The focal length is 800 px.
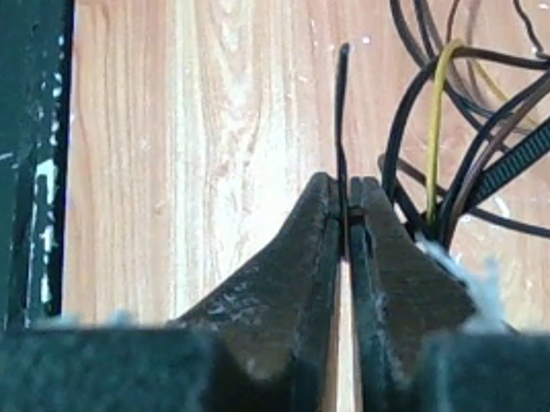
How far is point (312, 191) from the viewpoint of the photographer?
5.37 inches

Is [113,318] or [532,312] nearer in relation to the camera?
[532,312]

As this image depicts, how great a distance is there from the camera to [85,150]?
35.5cm

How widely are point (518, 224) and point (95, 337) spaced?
0.250 metres

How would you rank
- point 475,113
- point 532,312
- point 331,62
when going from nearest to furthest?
point 532,312 → point 475,113 → point 331,62

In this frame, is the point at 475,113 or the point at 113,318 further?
the point at 113,318

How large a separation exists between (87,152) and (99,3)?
0.076 metres

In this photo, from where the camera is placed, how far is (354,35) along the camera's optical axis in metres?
0.315

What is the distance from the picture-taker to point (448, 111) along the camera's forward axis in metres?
0.290

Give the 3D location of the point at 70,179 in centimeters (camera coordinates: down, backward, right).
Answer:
(-1.2, -35.4, -8.7)

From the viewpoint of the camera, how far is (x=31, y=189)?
0.365m

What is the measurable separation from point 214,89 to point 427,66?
0.092 meters

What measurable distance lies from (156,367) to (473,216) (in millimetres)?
253

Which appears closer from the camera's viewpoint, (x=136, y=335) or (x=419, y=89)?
(x=136, y=335)

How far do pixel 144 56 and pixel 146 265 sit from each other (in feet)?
0.310

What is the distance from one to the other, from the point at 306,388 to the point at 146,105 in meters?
0.311

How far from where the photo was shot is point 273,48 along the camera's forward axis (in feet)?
1.082

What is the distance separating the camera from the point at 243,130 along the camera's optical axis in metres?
0.325

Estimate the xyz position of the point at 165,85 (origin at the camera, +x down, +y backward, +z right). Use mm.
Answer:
(-53, -347, -47)

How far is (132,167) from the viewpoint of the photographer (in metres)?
0.342

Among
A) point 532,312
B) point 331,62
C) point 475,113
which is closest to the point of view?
point 532,312

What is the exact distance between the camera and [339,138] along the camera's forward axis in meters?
0.305

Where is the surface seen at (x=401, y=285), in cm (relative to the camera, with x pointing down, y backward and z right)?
(0.9, -9.3, 1.5)
